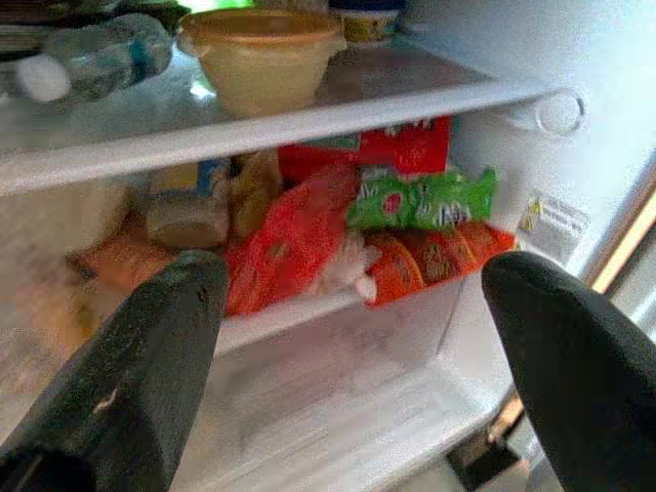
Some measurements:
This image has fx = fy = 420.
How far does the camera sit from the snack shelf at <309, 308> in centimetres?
43.2 centimeters.
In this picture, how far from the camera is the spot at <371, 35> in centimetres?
51.5 centimeters.
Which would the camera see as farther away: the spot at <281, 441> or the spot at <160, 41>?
The spot at <281, 441>.
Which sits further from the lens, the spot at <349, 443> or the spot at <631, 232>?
The spot at <349, 443>.
